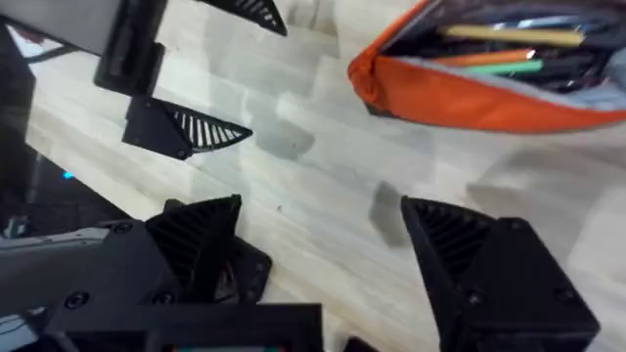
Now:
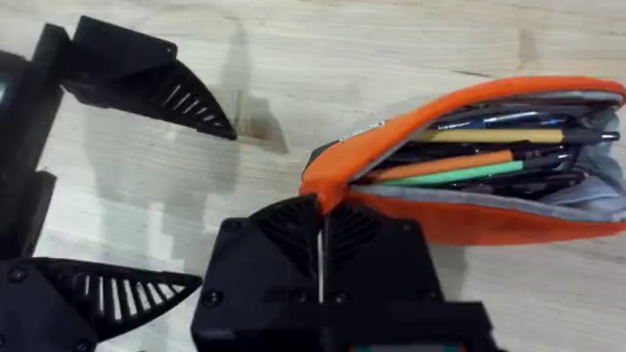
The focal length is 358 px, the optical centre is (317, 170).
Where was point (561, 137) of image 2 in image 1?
[581, 40]
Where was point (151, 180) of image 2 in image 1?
[246, 64]
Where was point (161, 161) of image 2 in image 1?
[255, 49]
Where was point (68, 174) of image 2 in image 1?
[191, 54]
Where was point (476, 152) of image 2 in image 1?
[498, 54]
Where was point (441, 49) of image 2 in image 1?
out of view
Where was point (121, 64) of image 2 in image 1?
out of view
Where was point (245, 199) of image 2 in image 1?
[312, 85]
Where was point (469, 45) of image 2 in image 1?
out of view
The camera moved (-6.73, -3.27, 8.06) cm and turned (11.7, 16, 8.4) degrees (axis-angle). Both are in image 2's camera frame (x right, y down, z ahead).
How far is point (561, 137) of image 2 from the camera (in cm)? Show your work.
Match in image 1: (581, 40)
Lens distortion: small
Without the rotation = (581, 40) rotated by (-11.7, -16, -8.4) degrees = (429, 106)
Disparity in x = 429 - 561 = -132 px
Pixels from centre = 429 - 317 = 112 px
Depth = (focal length · move right - pixels from centre · move ahead) / disparity = (358 · (-6.73) - 112 · 8.06) / (-132) = (-2409.34 - 902.72) / (-132) = -3312.06 / (-132) = 25.1 cm
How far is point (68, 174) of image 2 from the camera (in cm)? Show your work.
Match in image 1: (191, 54)
Lens distortion: small
Without the rotation = (191, 54) rotated by (-11.7, -16, -8.4) degrees = (59, 149)
Disparity in y = 149 - 174 = -25 px
Pixels from centre = 149 - 170 = -21 px
Depth = (focal length · move down - pixels from centre · move ahead) / disparity = (358 · (-3.27) - (-21) · 8.06) / (-25) = (-1170.66 - (-169.26)) / (-25) = -1001.4 / (-25) = 40.1 cm
